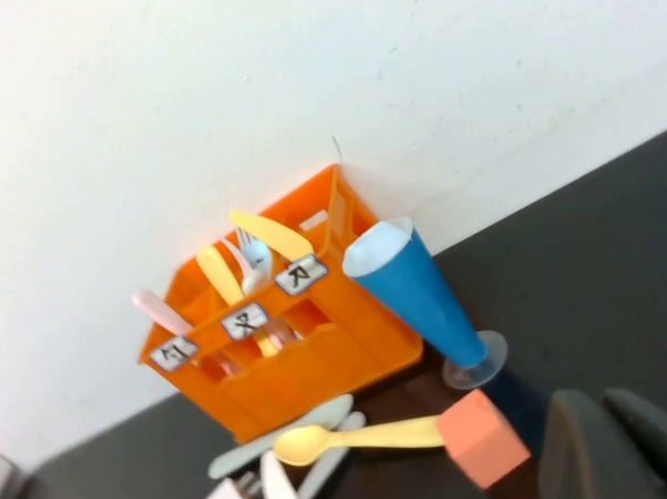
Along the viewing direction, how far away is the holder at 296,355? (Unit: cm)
It's roughly 53.2 centimetres from the lens.
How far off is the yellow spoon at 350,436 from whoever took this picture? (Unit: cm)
50.6 centimetres, roughly.
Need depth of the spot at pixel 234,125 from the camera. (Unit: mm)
I'd estimate 567 millimetres.
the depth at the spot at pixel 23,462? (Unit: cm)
The depth is 82.3 centimetres.
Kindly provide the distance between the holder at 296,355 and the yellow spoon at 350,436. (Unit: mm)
Around 75 millimetres.
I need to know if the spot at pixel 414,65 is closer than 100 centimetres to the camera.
Yep
